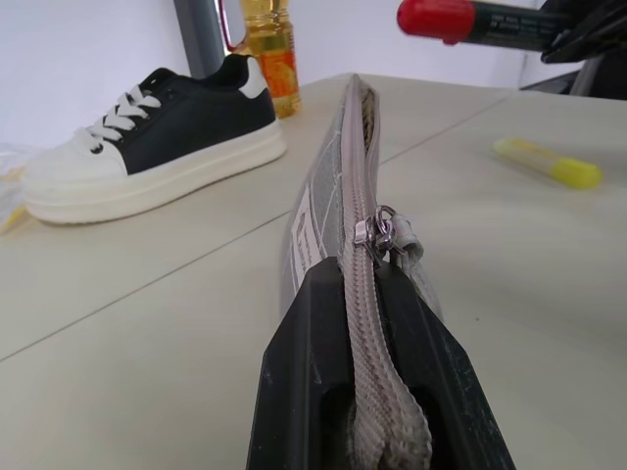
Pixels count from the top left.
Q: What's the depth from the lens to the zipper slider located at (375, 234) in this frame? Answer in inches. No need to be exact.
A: Somewhere near 3in.
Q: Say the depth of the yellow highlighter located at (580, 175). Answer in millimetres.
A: About 327mm.
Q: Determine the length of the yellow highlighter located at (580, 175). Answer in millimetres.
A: Looks like 107mm.
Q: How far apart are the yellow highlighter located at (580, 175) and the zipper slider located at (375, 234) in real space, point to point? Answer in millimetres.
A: 332mm or so.
